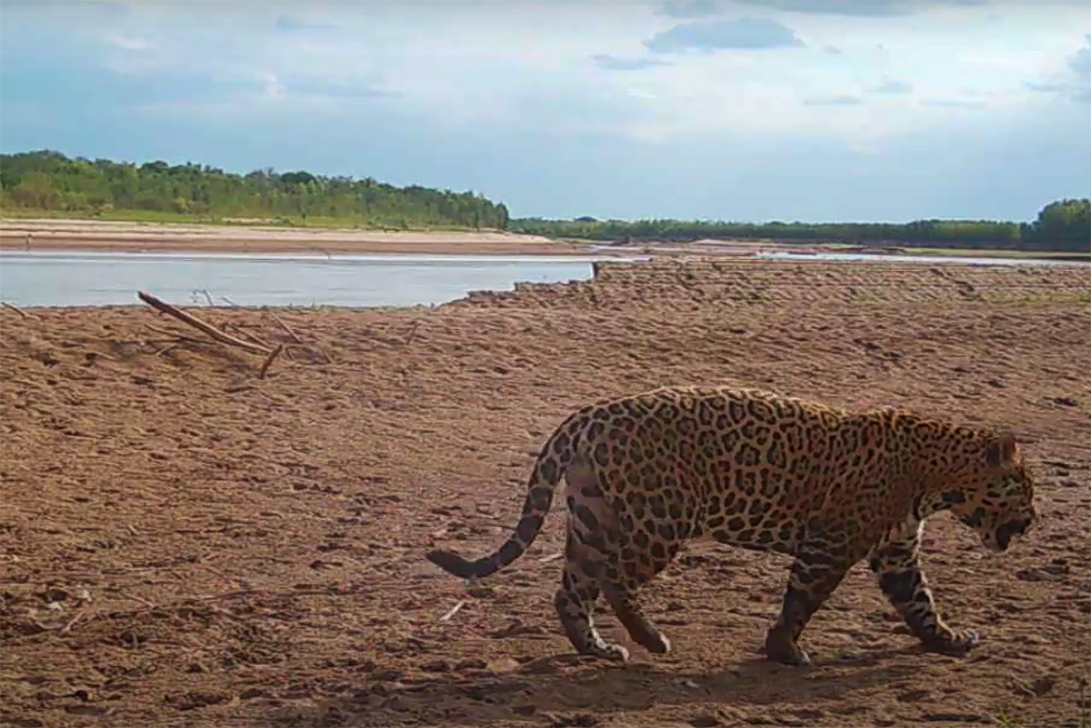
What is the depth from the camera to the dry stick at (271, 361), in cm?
1496.1
